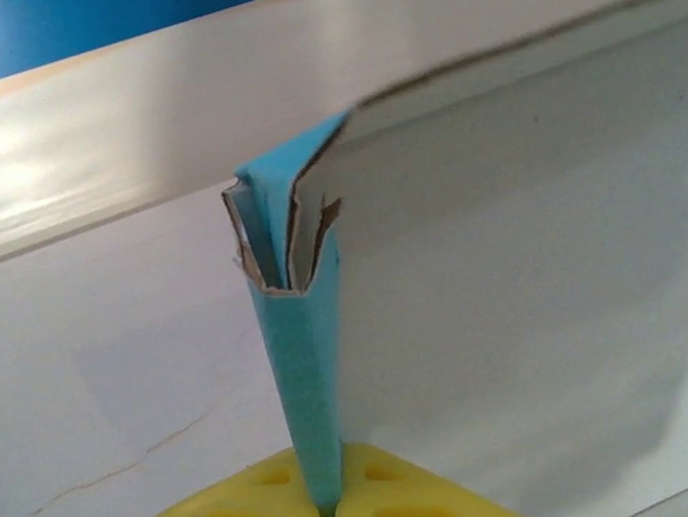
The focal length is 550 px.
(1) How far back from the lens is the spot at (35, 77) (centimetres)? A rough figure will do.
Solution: 42 centimetres
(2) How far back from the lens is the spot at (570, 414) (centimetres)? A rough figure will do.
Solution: 11 centimetres
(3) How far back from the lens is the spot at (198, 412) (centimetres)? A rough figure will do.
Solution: 23 centimetres
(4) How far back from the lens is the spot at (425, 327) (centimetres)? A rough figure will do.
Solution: 9 centimetres
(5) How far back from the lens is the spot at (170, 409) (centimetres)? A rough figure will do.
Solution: 24 centimetres
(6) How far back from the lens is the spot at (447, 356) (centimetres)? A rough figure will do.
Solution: 10 centimetres
